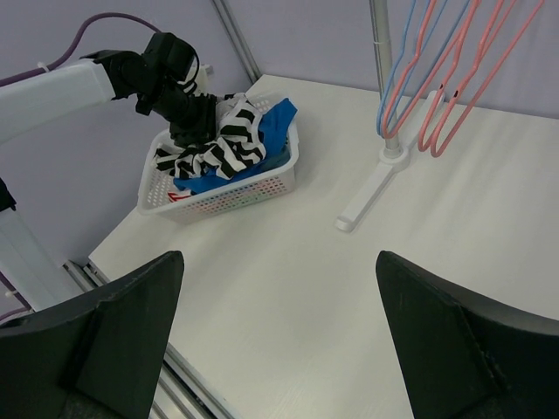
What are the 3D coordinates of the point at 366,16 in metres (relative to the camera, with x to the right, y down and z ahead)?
(0.166, -0.393, 0.675)

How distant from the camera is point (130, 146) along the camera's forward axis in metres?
0.85

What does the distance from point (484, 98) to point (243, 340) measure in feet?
2.09

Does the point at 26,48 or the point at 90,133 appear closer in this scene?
the point at 26,48

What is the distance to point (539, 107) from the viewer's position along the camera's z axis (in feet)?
2.00

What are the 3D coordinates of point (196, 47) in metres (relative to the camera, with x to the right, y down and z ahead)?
(-0.227, -0.434, 0.889)

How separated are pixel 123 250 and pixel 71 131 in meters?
0.29

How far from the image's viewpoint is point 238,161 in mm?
603

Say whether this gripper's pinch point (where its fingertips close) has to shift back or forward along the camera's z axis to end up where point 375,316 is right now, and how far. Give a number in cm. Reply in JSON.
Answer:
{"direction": "forward", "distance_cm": 36.2}

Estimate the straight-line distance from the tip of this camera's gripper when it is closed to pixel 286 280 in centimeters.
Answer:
45.9

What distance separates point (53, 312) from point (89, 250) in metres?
0.90

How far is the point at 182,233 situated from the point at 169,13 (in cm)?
52.5

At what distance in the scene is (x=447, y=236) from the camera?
54.4 cm

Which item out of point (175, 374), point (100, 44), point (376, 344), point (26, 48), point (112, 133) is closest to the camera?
point (376, 344)

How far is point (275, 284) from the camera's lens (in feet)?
1.97

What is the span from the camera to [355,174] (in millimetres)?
683

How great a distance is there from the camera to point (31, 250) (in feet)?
1.53

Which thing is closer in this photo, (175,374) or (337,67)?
(175,374)

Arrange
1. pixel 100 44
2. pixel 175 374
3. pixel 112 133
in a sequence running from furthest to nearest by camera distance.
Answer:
1. pixel 112 133
2. pixel 100 44
3. pixel 175 374

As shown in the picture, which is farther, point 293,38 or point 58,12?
point 293,38

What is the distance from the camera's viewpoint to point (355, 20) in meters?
0.70

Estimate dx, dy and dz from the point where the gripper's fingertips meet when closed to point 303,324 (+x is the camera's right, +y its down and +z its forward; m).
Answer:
(0.034, 0.157, 0.393)

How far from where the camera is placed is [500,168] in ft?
1.91

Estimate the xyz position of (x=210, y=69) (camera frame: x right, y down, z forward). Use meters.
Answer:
(-0.145, -0.286, 0.676)

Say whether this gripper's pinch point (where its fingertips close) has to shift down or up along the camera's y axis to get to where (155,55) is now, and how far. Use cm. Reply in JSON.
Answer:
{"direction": "up", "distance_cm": 26.2}

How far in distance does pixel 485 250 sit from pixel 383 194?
0.630 ft
